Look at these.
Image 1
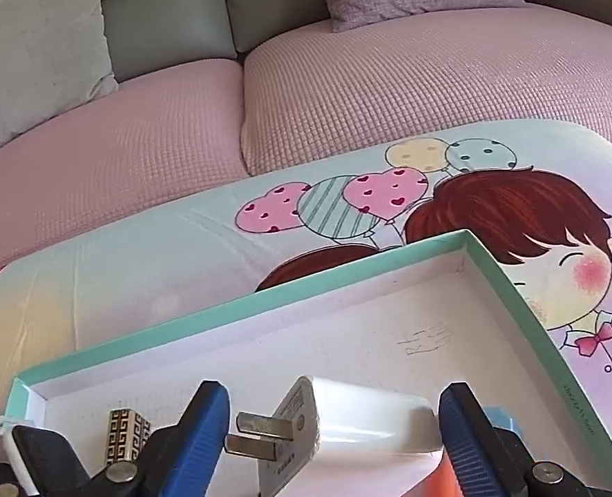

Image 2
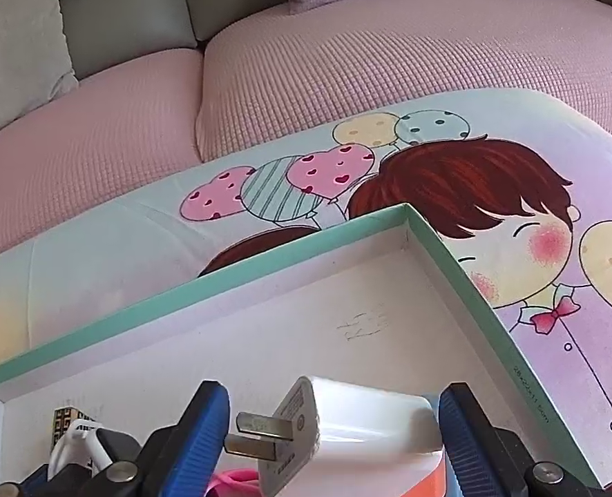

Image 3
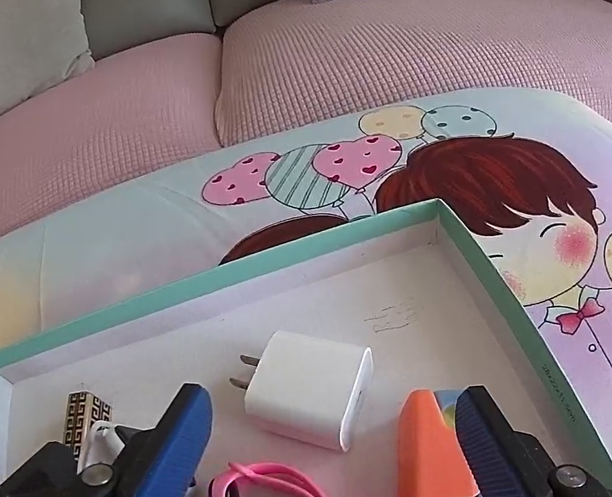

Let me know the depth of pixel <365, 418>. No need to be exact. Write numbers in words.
seven inches
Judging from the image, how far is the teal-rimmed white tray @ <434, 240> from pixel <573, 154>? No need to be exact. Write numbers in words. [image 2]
six inches
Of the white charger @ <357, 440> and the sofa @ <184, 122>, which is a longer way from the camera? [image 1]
the sofa
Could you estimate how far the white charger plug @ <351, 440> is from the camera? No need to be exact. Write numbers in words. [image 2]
four inches
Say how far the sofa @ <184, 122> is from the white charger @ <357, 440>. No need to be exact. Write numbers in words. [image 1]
twenty-one inches
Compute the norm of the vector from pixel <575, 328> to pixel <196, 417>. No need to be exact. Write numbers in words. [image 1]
eight inches
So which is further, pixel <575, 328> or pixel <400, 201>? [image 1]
pixel <400, 201>
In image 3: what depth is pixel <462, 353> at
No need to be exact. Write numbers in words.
seven inches
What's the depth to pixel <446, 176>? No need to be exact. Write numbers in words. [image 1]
twelve inches
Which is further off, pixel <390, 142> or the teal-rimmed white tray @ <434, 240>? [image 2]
pixel <390, 142>
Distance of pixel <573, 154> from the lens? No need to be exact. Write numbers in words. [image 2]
ten inches
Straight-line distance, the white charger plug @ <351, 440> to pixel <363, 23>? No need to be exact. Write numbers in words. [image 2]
twenty-two inches
